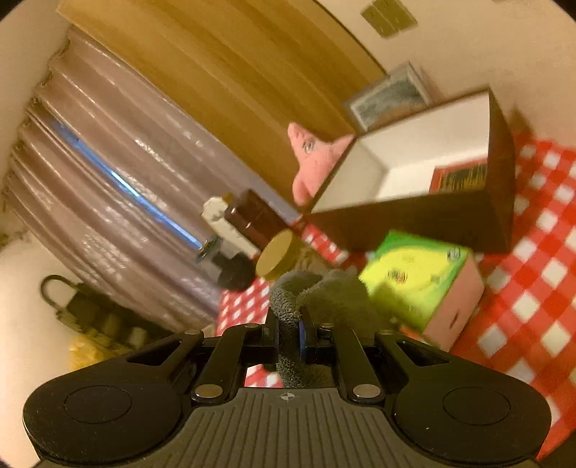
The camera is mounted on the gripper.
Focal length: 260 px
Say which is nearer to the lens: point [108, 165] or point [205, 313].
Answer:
point [108, 165]
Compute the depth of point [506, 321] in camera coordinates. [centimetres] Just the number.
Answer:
21
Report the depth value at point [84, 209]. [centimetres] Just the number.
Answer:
159
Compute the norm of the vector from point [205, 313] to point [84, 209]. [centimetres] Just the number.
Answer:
130
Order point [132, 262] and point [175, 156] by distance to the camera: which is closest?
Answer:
point [175, 156]
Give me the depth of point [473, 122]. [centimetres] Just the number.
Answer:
35
